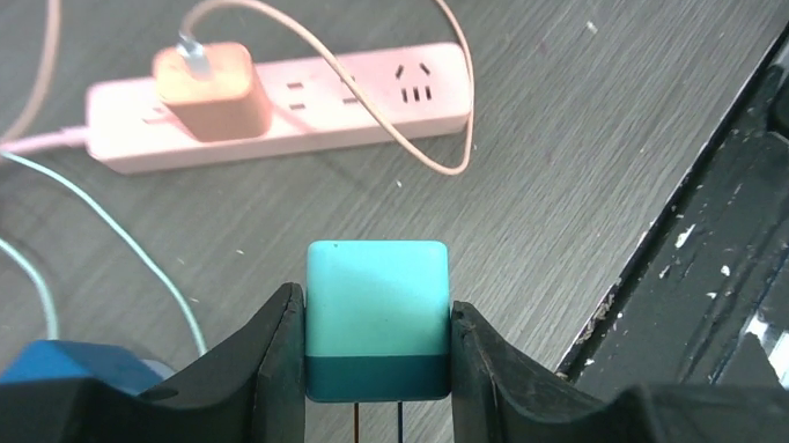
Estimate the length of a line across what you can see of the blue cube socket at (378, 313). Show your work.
True size: about 4.4 cm
Edge pixels: (378, 241), (378, 401)
Size in pixels = 401 - 241 = 160 px
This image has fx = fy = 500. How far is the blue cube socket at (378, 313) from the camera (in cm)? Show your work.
Distance = focal length * true size / size in pixels = 500 * 4.4 / 160 = 13.8 cm
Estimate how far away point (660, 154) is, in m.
0.29
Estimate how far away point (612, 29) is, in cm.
31.0
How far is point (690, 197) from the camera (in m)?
0.29
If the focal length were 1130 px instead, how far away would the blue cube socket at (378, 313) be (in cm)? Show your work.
Distance = focal length * true size / size in pixels = 1130 * 4.4 / 160 = 31.1 cm
